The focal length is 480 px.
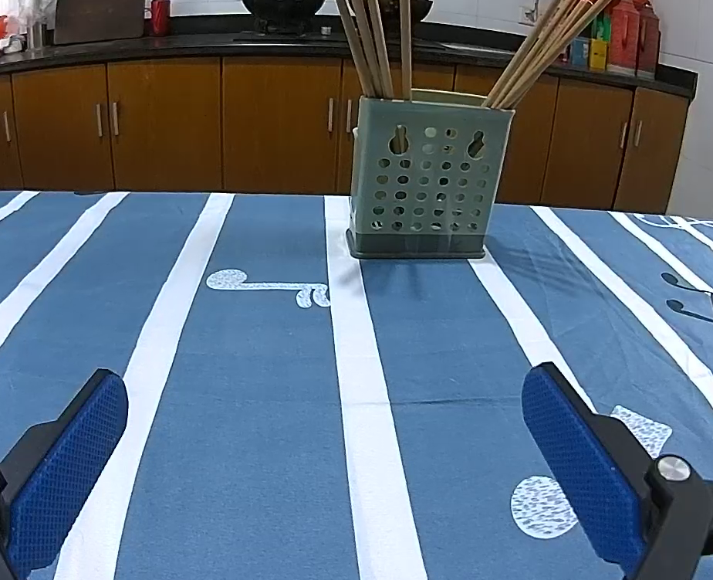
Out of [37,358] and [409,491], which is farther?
[37,358]

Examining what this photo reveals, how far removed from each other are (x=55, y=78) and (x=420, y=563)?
164.9cm

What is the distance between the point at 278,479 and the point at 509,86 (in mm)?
350

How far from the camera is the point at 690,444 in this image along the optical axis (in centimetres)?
24.4

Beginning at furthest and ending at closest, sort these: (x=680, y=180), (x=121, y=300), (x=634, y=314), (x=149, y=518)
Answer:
(x=680, y=180)
(x=634, y=314)
(x=121, y=300)
(x=149, y=518)

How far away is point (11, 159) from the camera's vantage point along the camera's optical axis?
1.32m

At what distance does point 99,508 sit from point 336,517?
4.44 inches

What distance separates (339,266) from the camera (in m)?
0.42

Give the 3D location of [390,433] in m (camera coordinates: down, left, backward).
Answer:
(0.080, -0.020, -0.256)

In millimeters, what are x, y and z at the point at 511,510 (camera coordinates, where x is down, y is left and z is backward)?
(112, -78, -213)

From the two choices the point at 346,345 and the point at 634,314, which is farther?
the point at 634,314

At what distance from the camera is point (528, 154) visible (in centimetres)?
164.1

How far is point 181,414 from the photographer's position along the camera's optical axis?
0.821ft

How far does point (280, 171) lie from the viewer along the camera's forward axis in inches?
60.48

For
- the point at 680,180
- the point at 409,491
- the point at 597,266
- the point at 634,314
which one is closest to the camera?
the point at 409,491

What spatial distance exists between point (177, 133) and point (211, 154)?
0.444 feet

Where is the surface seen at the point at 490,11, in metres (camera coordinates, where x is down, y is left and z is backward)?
(-1.249, -0.638, -1.851)

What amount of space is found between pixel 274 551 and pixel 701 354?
0.36 m

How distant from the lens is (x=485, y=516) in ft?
0.69

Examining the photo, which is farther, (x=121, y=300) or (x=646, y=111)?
(x=646, y=111)

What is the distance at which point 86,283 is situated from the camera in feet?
1.15

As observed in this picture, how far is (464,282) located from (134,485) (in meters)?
0.31

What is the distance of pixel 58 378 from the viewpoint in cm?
25.3
